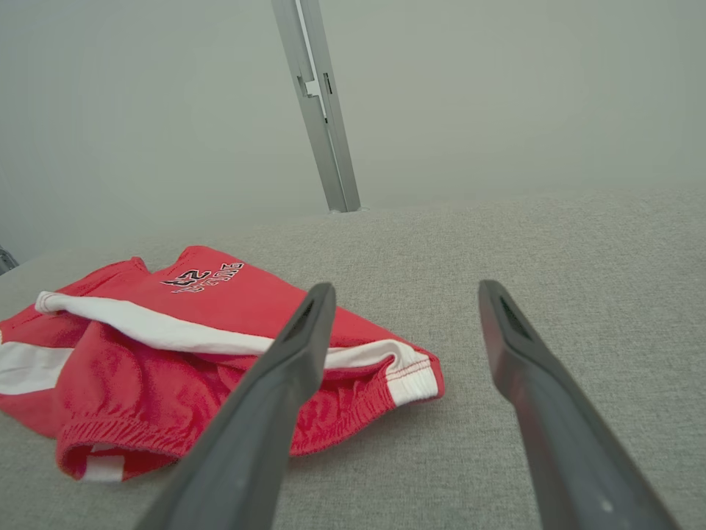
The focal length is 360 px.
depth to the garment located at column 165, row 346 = 23 cm.
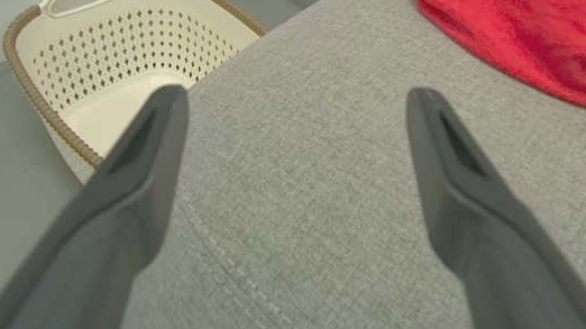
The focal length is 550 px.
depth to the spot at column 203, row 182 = 24 cm.
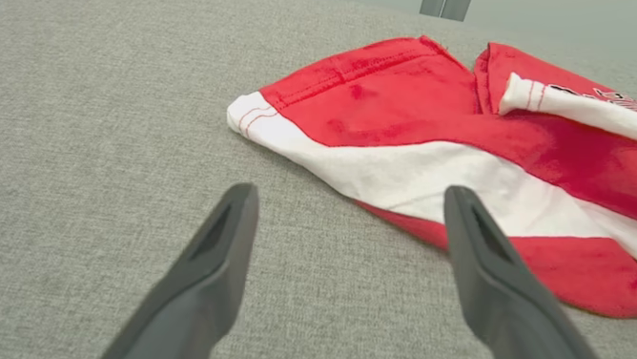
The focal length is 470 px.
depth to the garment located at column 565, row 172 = 21 cm.
